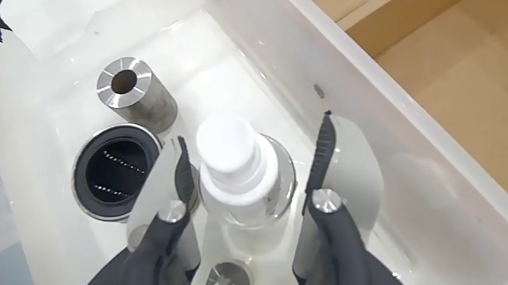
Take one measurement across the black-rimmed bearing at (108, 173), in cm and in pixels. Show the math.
Actual span ≈ 5.0 cm
Opposite edges: (89, 214), (133, 124)
Span in pixels = √((133 - 89)² + (214 - 124)²) = 100 px
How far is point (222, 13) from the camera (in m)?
0.246
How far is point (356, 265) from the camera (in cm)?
7.1
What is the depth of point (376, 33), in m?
0.191
